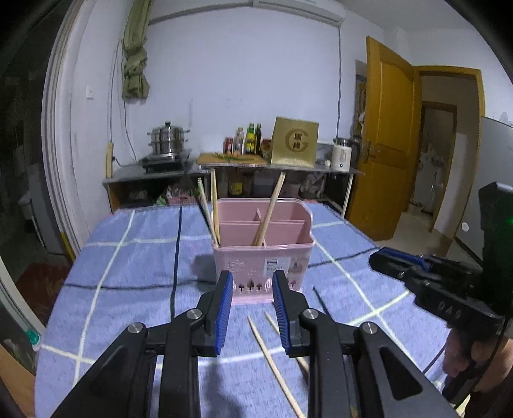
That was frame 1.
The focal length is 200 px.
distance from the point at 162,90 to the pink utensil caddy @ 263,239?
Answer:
approx. 161.3 centimetres
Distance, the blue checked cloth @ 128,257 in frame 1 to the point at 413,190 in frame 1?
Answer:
approx. 392.3 centimetres
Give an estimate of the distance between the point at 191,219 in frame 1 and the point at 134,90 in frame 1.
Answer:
approx. 137.8 centimetres
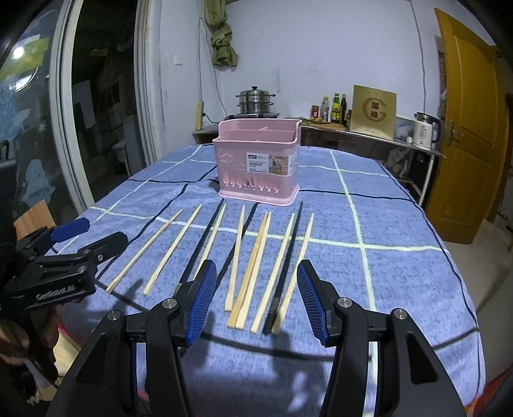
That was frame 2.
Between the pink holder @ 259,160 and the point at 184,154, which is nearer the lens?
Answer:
the pink holder @ 259,160
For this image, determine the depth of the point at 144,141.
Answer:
approx. 122.0 centimetres
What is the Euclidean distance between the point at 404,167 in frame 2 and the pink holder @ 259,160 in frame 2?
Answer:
approx. 152.1 centimetres
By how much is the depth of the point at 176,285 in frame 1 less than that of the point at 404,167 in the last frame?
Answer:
90.0 centimetres
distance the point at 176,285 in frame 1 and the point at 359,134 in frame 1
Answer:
approx. 195.1 centimetres
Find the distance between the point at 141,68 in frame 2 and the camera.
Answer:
approx. 87.7 centimetres
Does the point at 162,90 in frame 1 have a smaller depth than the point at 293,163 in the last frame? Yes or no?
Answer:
no
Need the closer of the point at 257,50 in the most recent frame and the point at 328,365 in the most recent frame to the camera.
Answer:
the point at 328,365 in the most recent frame
